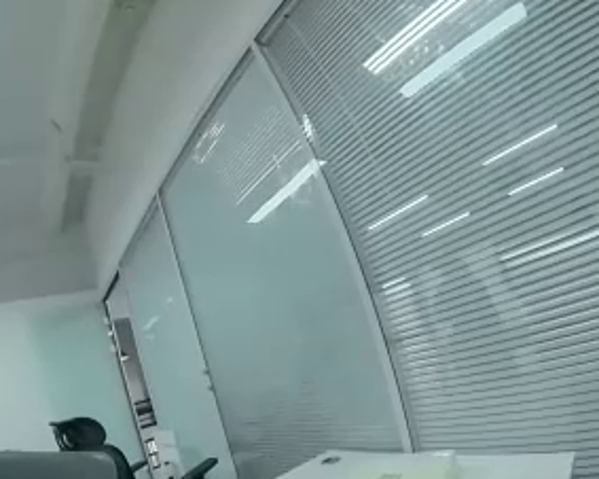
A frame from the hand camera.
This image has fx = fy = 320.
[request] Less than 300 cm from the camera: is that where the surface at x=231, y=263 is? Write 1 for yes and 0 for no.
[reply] 1
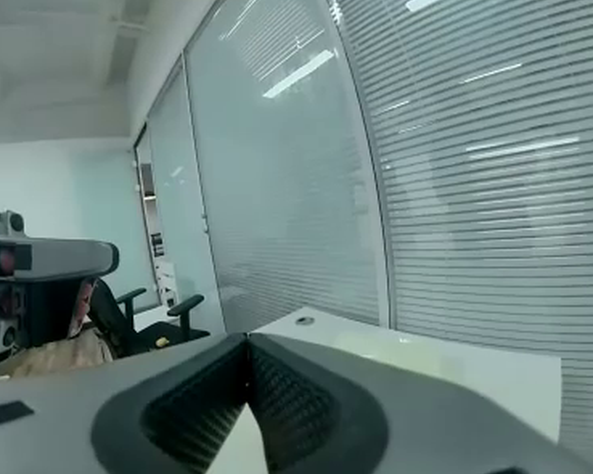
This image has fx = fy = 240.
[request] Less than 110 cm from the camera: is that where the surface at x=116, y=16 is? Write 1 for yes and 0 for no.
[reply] 0
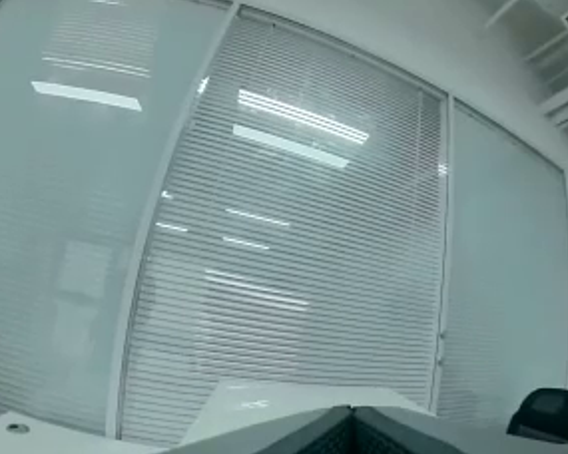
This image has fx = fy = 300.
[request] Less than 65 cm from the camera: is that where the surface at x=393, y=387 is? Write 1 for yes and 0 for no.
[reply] 0
